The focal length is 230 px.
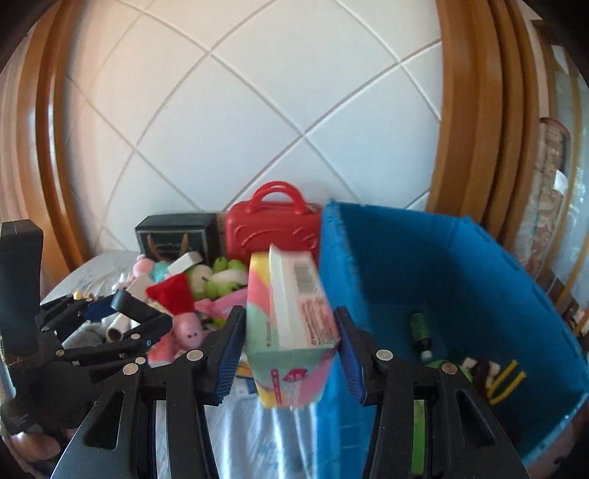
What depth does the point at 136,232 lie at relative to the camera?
527mm

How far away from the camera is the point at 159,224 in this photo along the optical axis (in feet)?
1.735

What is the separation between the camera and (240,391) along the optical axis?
372 millimetres

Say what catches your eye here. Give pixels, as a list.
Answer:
- pastel box (291, 332)

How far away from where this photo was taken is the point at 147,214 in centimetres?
56.7

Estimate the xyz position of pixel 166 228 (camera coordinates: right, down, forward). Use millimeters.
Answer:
(-325, -54, 524)

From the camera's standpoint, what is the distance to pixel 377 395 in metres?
0.061

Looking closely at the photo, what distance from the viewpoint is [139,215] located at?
22.25 inches

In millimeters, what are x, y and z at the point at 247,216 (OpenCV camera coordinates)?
(-104, -77, 516)

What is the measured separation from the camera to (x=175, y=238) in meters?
0.538

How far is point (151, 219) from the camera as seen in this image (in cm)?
55.2
